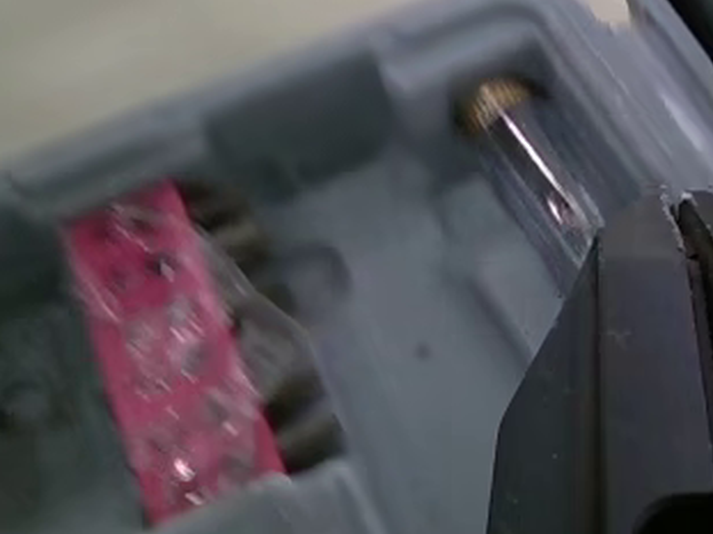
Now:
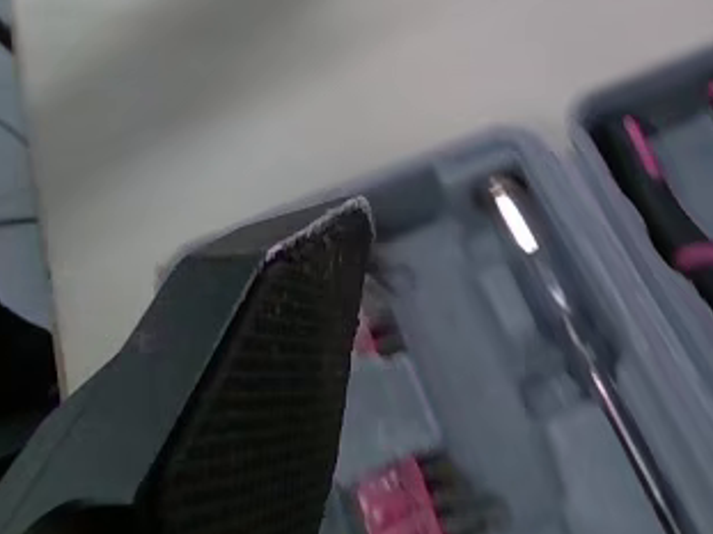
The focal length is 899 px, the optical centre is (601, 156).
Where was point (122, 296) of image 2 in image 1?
out of view
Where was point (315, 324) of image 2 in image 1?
on the gripper
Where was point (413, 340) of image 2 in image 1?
[352, 410]
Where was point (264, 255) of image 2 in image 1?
on the gripper
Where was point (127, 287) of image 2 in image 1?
out of view
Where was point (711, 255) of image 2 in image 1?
out of view
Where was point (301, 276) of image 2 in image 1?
on the gripper
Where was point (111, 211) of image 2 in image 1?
out of view
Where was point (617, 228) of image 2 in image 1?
out of view
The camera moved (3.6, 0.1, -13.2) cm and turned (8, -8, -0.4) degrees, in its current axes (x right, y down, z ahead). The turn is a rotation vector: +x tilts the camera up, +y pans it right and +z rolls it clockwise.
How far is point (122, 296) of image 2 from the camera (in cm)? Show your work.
Match in image 1: out of view, so can't triangulate
Depth ≈ 28.1 cm
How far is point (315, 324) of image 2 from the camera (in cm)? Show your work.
Match in image 1: it moves with the camera, so can't triangulate
Depth ≈ 8.3 cm
